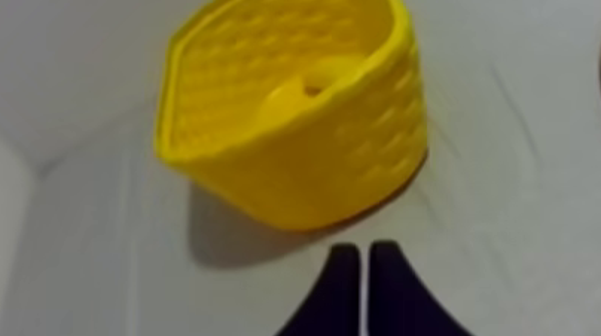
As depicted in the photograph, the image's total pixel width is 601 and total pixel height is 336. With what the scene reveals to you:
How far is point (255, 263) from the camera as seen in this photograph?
0.435m

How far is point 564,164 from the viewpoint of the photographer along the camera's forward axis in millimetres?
351

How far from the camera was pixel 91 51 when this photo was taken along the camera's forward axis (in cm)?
67.3

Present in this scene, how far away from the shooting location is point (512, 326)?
297 mm

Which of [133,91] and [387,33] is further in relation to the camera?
[133,91]

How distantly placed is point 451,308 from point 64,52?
56.5 cm

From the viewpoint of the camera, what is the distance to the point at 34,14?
633 mm

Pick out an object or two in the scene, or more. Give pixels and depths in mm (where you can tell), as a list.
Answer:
- yellow basket (302, 156): 351 mm
- banana (307, 95)

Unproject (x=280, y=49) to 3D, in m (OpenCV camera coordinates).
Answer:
(-0.020, -0.114, 0.549)

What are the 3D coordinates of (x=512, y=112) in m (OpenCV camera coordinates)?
(0.158, -0.042, 0.409)

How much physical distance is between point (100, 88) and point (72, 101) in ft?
0.148

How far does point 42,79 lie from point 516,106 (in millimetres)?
572

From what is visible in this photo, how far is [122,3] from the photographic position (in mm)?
644

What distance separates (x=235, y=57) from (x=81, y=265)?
0.867ft

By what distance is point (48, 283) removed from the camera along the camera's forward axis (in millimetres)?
569

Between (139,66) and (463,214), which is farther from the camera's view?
(139,66)

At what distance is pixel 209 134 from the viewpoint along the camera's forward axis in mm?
471
